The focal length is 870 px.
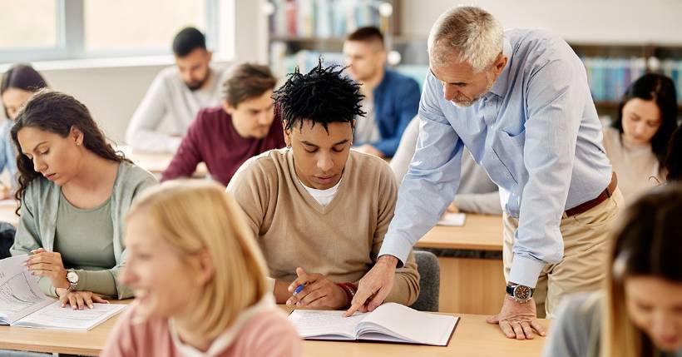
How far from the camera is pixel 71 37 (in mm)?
5973

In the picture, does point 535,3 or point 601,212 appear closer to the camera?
point 601,212

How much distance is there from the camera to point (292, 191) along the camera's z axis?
2479 mm

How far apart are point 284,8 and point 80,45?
1.54 m

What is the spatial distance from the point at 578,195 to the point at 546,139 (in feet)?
1.06

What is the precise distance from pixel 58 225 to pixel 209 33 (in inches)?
183

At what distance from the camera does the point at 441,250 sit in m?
3.41

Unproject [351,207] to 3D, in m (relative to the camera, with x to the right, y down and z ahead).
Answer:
(0.03, 0.08, 2.51)

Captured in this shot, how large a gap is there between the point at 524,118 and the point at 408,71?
405 cm

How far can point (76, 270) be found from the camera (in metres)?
2.44

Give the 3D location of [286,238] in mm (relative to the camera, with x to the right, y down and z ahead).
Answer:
(-156, 171, 2477)

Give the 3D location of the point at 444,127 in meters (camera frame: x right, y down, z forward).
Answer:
(0.30, -0.15, 2.47)

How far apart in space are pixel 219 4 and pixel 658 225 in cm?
615

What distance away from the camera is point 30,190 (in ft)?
8.62

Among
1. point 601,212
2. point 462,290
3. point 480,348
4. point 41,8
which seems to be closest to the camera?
point 480,348

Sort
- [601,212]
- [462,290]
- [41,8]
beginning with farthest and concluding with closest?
[41,8] > [462,290] > [601,212]

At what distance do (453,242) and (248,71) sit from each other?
4.48 ft

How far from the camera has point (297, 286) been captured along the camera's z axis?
2301 millimetres

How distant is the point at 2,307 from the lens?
7.60 ft

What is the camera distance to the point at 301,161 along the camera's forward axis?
239 cm

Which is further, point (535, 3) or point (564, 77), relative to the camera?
point (535, 3)

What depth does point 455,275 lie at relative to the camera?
345 cm
